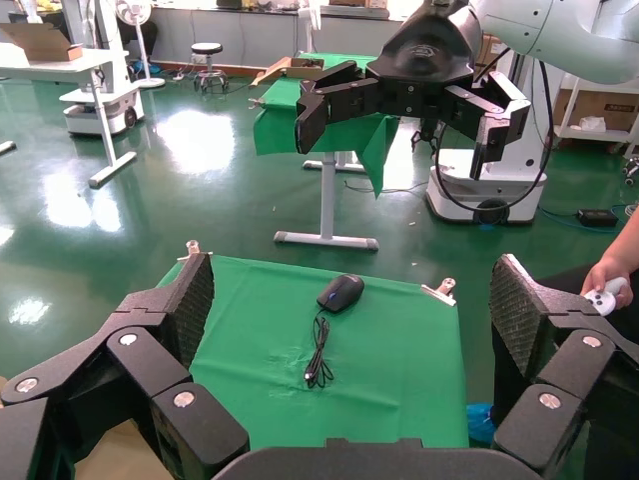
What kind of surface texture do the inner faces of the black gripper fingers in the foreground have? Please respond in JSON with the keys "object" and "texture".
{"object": "gripper fingers", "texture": "rough, finely textured"}

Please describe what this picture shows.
The picture shows a robot gripper's view of a workspace with a glossy green floor, where a wired item rests on a cloth-covered table and other robotic equipment stands in the background.

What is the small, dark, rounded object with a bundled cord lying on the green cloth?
A wired computer mouse

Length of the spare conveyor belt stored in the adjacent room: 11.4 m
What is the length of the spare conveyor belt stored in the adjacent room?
The spare conveyor belt is 11.4 m long.

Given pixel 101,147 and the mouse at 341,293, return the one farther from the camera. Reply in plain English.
Given pixel 101,147 and the mouse at 341,293, the farther one from the lens is pixel 101,147.

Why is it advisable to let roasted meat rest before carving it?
Resting allows the juices to redistribute, so that the meat loses less moisture when it is carved.

